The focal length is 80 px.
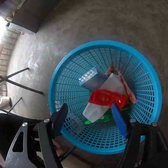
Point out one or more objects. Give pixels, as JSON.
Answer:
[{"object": "round blue plastic mesh basket", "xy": [151, 67]}]

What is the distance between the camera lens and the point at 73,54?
190mm

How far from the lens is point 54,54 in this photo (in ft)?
1.672

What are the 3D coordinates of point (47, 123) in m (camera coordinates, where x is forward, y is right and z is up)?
(0.069, -0.039, -0.040)

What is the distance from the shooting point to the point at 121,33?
12.51 inches

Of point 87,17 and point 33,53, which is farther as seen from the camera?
point 33,53

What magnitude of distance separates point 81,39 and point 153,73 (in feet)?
1.385

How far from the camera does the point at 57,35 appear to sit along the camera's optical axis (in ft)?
1.696

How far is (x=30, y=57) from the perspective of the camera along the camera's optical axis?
70.1 centimetres

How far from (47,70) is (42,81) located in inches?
3.90

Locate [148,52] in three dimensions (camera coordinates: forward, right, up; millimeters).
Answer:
(261, 296, 152)

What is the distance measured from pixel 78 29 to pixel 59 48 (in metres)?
0.185

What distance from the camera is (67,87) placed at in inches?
9.17

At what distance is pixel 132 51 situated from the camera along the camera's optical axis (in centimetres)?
12.3

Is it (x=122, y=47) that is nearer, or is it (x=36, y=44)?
(x=122, y=47)

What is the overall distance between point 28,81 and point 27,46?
0.550m

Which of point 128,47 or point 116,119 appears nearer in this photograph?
point 116,119
